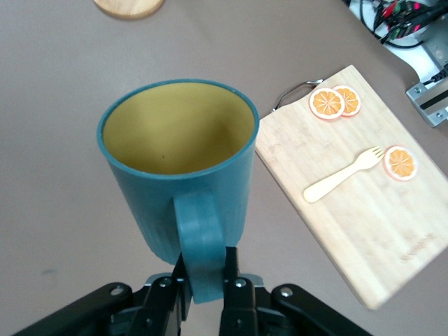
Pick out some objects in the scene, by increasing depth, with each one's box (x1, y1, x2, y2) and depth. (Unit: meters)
wooden cutting board: [256, 66, 448, 309]; 0.420 m
orange slice: [384, 146, 417, 181]; 0.445 m
orange slice: [309, 88, 345, 120]; 0.452 m
orange slice: [333, 85, 361, 117]; 0.461 m

